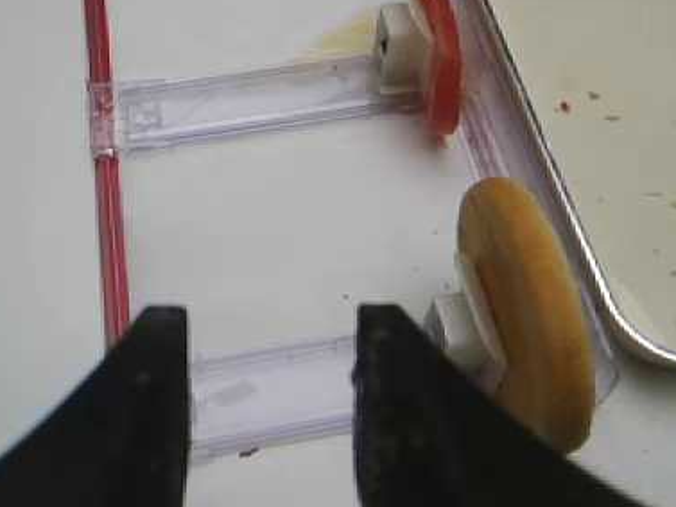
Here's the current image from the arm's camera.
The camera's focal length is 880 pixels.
the tomato slice at (436,72) range from camera: 35.6 cm
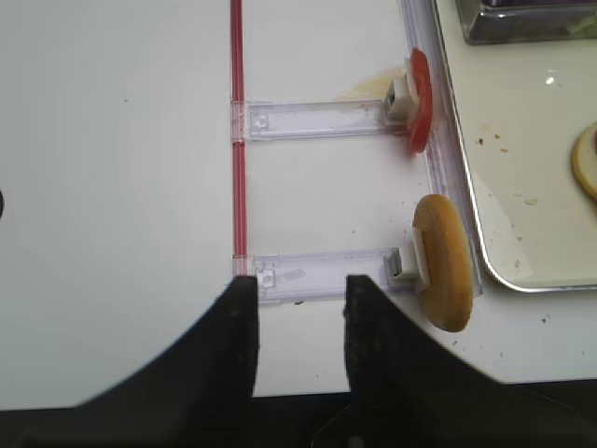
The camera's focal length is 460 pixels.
the spot at (289,311) range from camera: 35.1 cm
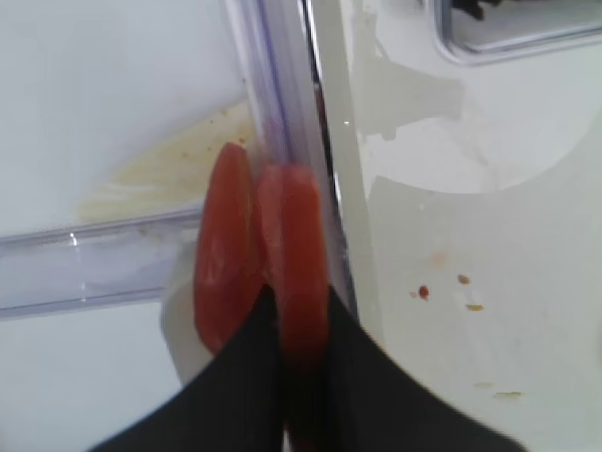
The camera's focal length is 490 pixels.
the tomato slices at (293,246) range from camera: 9.3 cm
